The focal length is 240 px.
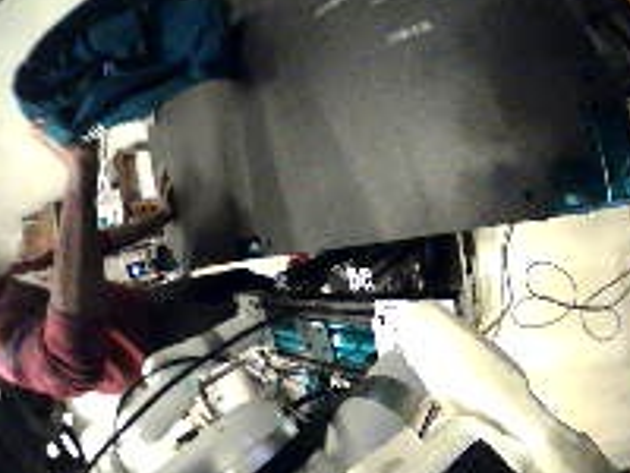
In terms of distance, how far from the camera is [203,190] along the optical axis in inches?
21.13

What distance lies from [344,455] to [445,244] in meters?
0.639

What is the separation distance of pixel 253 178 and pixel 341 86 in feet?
0.697

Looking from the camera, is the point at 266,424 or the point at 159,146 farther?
the point at 159,146

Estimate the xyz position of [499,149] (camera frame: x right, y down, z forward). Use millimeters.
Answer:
(164, -80, 172)

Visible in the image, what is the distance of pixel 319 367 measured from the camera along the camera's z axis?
18.67 inches

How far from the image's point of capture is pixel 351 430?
0.180m

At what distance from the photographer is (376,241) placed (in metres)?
0.274

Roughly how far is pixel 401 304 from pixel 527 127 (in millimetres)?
283

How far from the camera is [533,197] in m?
0.159

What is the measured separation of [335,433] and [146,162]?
161.3 cm

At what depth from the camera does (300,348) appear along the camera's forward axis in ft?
1.740

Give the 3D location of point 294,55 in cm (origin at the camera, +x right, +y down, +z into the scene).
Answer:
(-3.1, -26.2, 29.4)

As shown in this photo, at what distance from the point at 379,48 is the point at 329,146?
0.132 m

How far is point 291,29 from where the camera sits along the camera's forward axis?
0.289 meters

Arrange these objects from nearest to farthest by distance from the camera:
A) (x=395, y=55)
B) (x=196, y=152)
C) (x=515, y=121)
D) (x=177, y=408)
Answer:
(x=515, y=121), (x=395, y=55), (x=177, y=408), (x=196, y=152)

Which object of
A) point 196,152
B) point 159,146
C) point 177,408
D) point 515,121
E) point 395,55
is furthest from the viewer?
point 159,146

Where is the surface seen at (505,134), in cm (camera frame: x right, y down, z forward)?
(16.8, -9.3, 16.5)

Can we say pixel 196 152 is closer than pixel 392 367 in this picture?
No

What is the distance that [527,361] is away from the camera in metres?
0.732

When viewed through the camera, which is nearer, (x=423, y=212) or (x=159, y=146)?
(x=423, y=212)

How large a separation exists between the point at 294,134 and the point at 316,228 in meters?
0.138

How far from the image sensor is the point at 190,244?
66.1 centimetres
